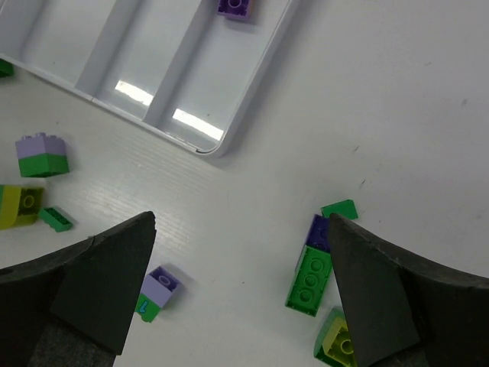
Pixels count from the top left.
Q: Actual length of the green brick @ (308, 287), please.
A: roughly 0.064 m
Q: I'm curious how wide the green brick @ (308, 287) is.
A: roughly 0.031 m
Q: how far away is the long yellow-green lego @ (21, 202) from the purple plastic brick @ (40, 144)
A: roughly 0.065 m
